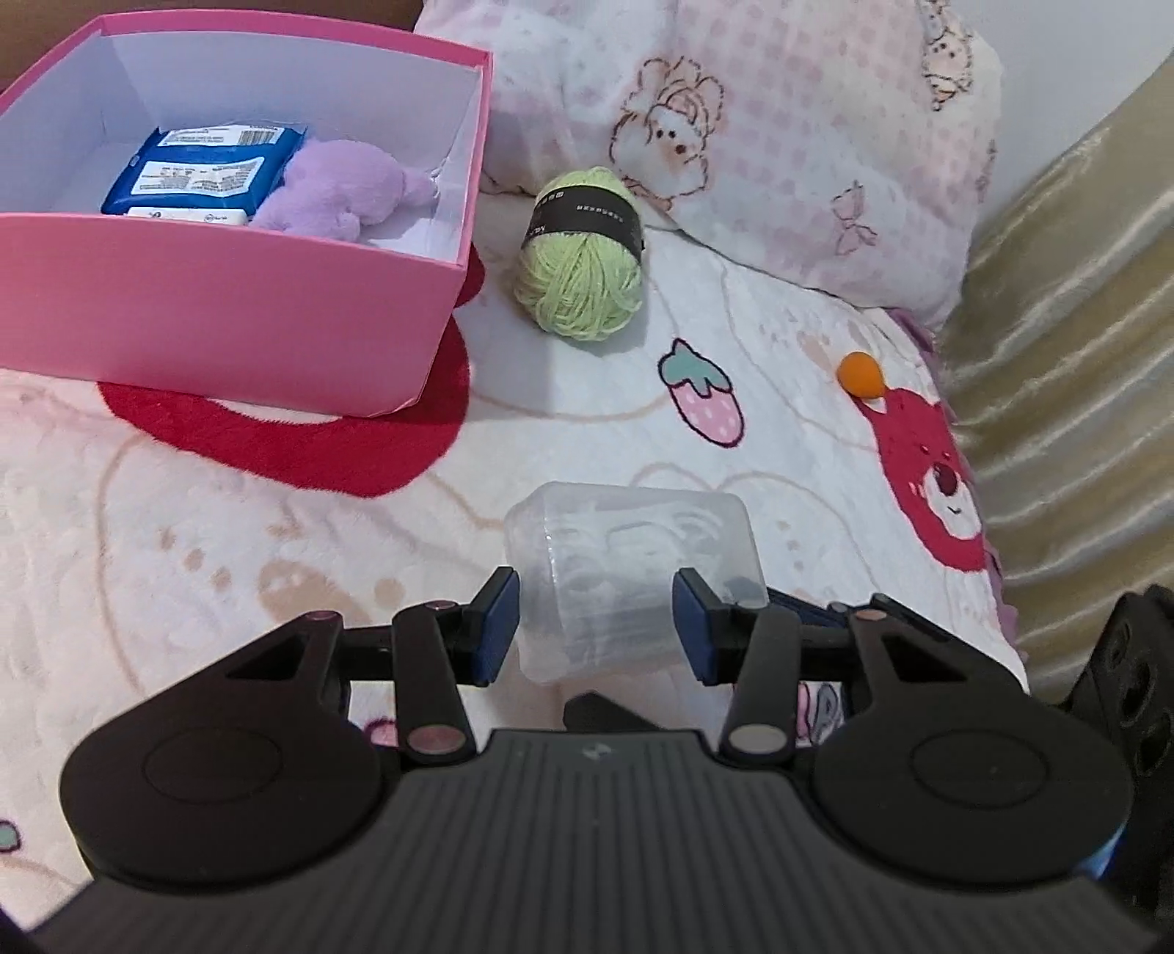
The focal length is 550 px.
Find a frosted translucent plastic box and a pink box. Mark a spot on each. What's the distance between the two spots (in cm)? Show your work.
Frosted translucent plastic box: at (596, 558), depth: about 15.8 cm
Pink box: at (226, 312), depth: about 16.9 cm
Gap across the image: about 16.1 cm
Depth gap = 16.9 - 15.8 = 1.1 cm
Distance = sqrt(gap across the image^2 + depth gap^2) = sqrt(16.1^2 + 1.1^2) = 16.1 cm
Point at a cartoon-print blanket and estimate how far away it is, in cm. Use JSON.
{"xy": [144, 558], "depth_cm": 16.8}
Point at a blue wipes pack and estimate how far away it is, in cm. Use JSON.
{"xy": [213, 166], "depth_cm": 24.2}
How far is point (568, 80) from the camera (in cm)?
32.3
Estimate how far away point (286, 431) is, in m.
0.227
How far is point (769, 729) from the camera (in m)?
0.062
